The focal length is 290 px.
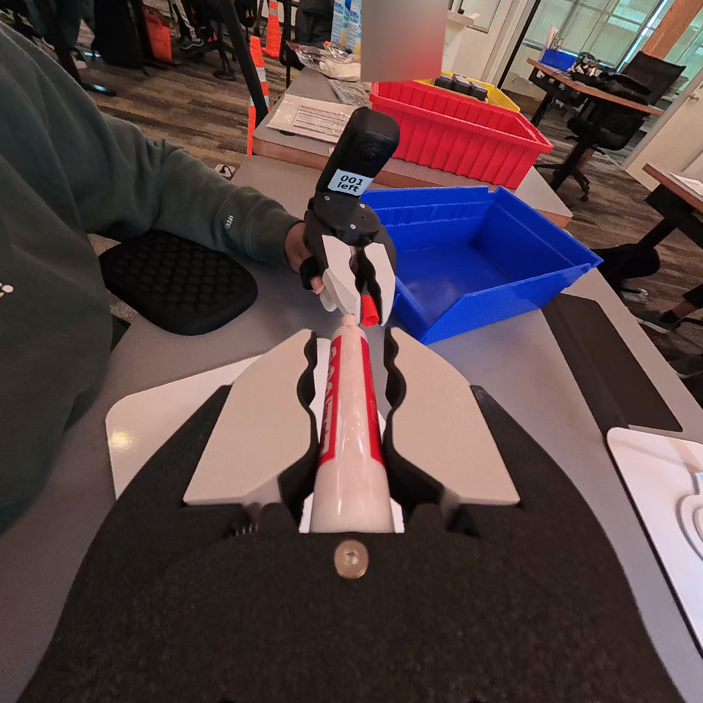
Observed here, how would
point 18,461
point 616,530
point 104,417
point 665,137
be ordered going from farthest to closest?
point 665,137 → point 616,530 → point 104,417 → point 18,461

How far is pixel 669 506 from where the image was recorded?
0.314 meters

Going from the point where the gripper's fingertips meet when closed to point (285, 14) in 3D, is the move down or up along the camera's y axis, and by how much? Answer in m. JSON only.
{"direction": "up", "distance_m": 2.654}

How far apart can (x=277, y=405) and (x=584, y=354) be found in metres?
0.518

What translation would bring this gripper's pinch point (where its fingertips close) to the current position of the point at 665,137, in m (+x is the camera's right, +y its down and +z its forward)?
(4.128, -2.805, 3.733)

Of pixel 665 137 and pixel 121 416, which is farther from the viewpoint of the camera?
pixel 665 137

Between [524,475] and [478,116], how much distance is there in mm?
1050

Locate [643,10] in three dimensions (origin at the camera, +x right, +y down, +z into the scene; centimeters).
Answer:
(430.9, -502.7, 434.7)

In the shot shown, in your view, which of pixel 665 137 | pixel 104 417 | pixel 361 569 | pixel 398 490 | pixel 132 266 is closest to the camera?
pixel 361 569

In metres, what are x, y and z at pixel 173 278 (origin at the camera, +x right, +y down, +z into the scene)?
(-0.209, -0.085, 0.347)

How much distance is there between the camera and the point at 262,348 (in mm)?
334

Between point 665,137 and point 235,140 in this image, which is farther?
point 665,137

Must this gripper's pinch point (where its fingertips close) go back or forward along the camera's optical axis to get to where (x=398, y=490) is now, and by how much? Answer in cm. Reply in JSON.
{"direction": "back", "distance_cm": 7.1}

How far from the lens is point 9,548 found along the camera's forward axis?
0.197 m

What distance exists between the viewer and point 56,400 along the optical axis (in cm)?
23.0

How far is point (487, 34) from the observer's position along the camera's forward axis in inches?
193.09

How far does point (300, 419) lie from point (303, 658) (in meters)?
0.048

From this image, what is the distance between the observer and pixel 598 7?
441.3 centimetres

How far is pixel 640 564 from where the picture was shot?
0.276 meters

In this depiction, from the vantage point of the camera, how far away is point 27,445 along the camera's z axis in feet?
0.684

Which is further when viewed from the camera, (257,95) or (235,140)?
(235,140)

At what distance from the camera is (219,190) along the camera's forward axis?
37.5 centimetres

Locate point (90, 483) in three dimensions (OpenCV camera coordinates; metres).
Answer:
(-0.201, 0.102, 0.227)

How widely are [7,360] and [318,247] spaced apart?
0.244 meters

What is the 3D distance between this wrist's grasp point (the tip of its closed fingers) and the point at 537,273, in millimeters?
478

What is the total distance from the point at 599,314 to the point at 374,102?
606mm

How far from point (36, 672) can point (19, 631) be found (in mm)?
239
